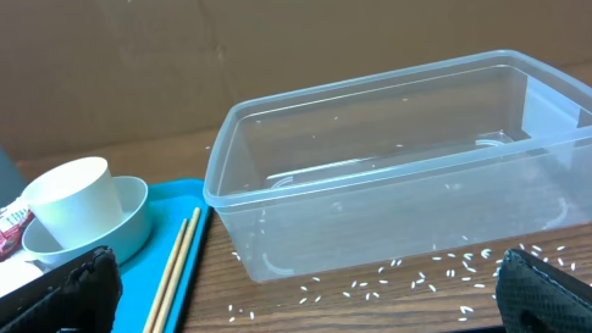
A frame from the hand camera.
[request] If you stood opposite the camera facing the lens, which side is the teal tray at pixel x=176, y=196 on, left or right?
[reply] right
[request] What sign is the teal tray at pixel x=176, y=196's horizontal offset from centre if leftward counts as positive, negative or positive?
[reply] positive
